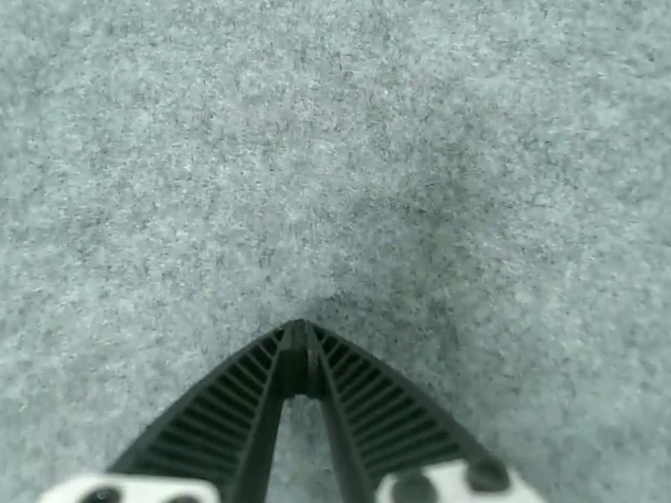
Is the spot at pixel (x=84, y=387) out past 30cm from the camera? No
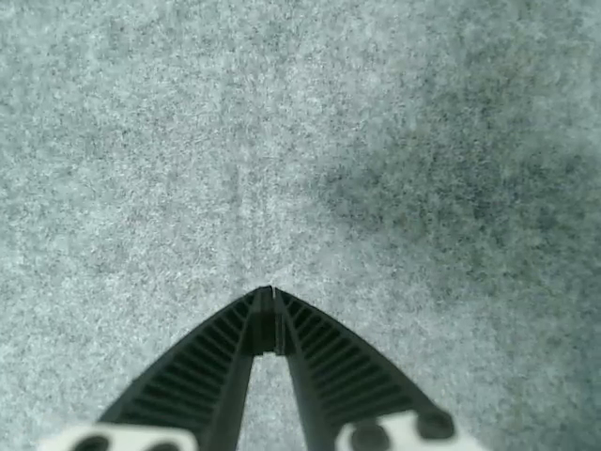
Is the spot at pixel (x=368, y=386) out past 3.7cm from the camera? Yes
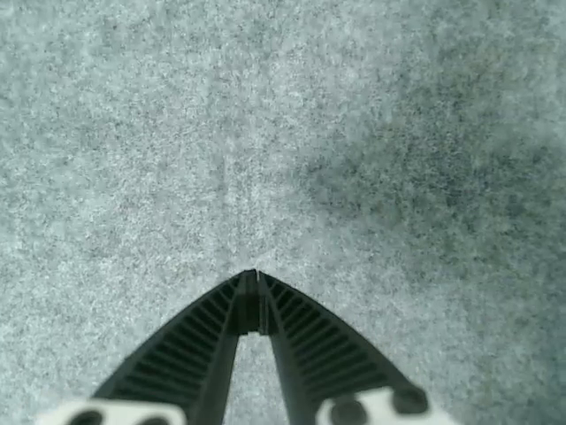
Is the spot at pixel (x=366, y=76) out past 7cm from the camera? Yes
